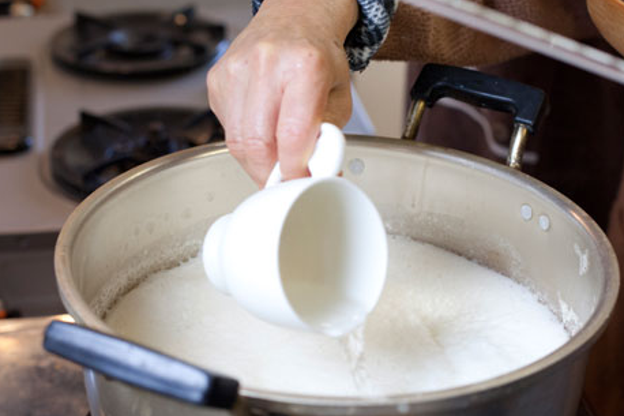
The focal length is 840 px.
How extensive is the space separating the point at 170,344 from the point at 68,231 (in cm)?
12

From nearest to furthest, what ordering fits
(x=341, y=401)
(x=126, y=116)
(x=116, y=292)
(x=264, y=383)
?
(x=341, y=401), (x=264, y=383), (x=116, y=292), (x=126, y=116)

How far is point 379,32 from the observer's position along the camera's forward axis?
2.22 ft

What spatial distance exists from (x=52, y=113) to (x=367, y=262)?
0.86m

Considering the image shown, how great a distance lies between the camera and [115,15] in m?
1.60

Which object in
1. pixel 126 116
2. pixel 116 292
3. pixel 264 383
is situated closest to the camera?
pixel 264 383

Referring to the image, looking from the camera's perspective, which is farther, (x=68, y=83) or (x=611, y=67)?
(x=68, y=83)

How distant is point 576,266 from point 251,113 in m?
0.26

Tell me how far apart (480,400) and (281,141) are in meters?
0.23

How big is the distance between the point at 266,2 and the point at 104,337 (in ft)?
1.07

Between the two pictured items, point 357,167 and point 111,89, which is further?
point 111,89

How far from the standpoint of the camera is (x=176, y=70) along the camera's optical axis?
140 centimetres

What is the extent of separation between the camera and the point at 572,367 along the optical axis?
1.54ft

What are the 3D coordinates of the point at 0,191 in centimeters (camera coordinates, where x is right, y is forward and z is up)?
(-40, 111, 2)

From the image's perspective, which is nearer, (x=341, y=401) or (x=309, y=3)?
(x=341, y=401)

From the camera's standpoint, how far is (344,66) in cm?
61

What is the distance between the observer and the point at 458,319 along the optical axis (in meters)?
0.68

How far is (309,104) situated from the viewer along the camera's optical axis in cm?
56

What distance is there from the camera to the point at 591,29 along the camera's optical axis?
883 millimetres

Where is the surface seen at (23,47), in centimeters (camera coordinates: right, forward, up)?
(-51, 154, 29)

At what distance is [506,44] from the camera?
84 centimetres

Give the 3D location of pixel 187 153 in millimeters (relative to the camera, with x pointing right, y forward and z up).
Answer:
(-100, 682, 44)

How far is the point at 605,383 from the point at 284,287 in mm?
585
